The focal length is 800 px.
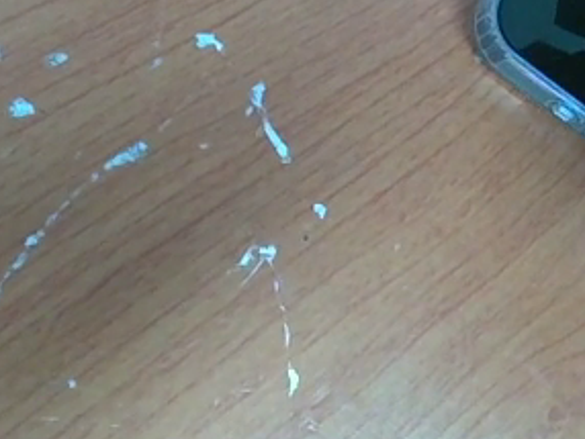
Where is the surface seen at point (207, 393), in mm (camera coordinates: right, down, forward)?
(-18, 38, 182)

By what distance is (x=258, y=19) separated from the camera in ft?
0.650

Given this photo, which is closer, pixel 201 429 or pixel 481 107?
pixel 201 429

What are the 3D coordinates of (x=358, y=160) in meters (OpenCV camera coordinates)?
(0.017, -0.015, 0.201)

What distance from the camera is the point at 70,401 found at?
0.571ft

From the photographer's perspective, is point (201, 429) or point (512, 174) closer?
point (201, 429)

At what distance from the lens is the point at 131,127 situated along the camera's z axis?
0.608 ft

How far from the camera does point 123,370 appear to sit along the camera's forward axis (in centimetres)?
17.8

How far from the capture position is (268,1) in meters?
0.200

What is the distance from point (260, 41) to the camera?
19.7cm

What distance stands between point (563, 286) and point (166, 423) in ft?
0.356

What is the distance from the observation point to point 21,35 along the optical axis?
18.1 cm

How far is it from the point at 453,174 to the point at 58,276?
0.328 feet

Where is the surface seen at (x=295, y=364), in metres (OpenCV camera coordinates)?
(0.001, 0.033, 0.189)

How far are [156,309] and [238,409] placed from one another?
0.029 metres

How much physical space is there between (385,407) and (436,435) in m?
0.015

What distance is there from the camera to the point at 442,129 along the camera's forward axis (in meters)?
0.209

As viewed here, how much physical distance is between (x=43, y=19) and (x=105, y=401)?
86 millimetres

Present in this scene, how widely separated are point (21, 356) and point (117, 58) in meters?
0.069

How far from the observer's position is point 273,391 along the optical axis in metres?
0.186

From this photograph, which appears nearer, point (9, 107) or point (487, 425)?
point (9, 107)
